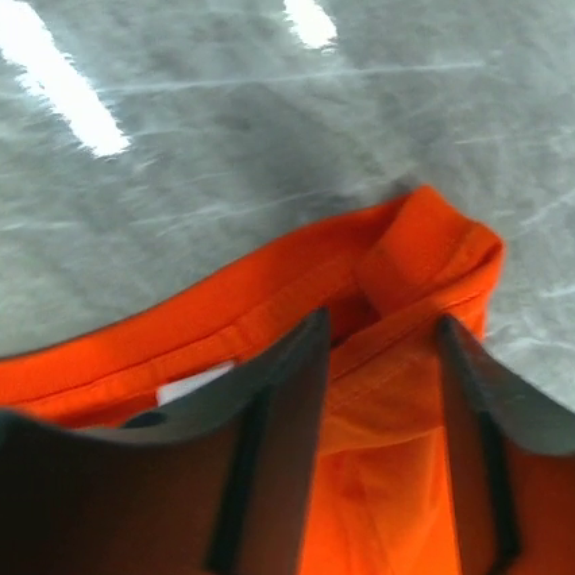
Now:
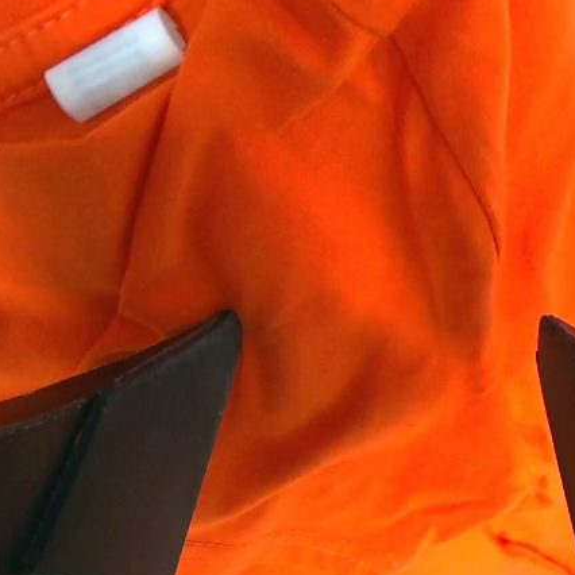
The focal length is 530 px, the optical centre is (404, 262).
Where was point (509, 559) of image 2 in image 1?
out of view
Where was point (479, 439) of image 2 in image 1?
out of view
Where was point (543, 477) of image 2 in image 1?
out of view
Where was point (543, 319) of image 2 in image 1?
moved
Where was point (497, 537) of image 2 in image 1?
out of view
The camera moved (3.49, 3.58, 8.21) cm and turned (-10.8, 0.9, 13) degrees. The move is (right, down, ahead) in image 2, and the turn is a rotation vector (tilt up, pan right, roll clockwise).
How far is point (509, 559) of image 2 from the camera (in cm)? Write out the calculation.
Same point in image 1: out of view, so can't triangulate
Depth by eye ≈ 27.1 cm
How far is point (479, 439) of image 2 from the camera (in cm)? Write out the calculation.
Same point in image 1: out of view, so can't triangulate
Depth by eye ≈ 18.7 cm
